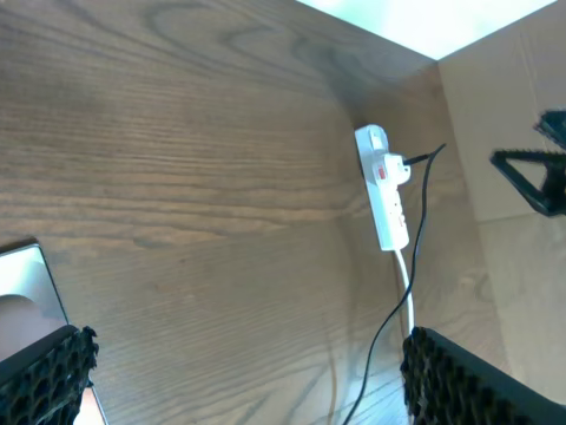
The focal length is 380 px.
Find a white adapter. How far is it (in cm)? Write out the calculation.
Location: (386, 171)
Endpoints: (375, 126), (404, 246)
Apparent size = sqrt((404 - 375)**2 + (246 - 126)**2) = 123 px
True size ~ 20.2 cm
Distance = focal length * true size / apparent size = 380 * 20.2 / 123 = 62.4 cm
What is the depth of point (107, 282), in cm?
33.3
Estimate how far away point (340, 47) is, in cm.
66.4
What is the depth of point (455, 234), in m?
0.826
